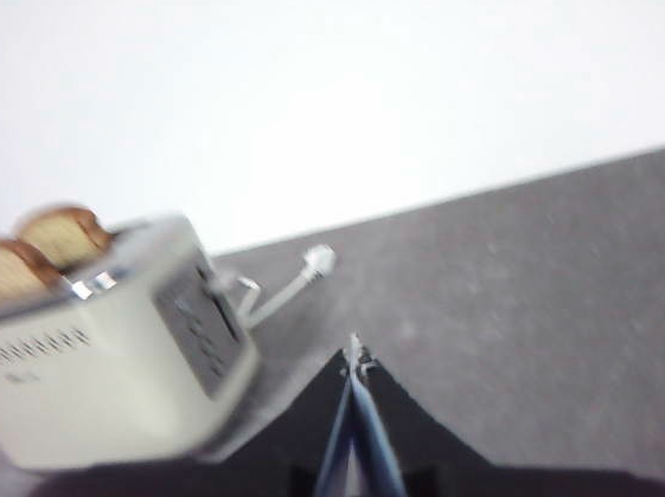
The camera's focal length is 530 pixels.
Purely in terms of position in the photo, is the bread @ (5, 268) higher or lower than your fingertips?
higher
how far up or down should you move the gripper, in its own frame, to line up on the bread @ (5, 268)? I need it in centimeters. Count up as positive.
-8.9
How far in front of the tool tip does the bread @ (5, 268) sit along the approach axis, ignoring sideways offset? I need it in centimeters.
28.4
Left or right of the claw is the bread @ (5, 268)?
left
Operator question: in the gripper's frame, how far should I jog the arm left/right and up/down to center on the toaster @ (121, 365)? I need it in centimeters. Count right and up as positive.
[-17.8, -15.3]
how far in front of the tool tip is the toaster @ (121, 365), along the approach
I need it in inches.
9.5
